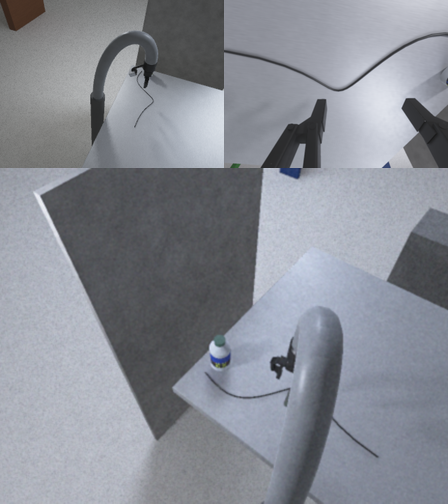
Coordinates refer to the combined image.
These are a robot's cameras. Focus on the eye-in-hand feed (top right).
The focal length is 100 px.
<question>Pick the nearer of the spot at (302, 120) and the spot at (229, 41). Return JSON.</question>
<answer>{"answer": "spot at (229, 41)"}</answer>
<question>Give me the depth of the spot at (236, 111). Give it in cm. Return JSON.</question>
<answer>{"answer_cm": 28.6}</answer>
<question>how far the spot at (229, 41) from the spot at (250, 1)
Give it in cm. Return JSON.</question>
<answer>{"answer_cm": 8.5}</answer>
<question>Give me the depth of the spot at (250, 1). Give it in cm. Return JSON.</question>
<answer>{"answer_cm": 15.4}</answer>
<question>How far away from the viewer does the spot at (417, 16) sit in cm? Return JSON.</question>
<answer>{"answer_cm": 16.2}</answer>
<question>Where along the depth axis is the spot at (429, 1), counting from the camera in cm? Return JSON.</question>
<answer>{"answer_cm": 15.2}</answer>
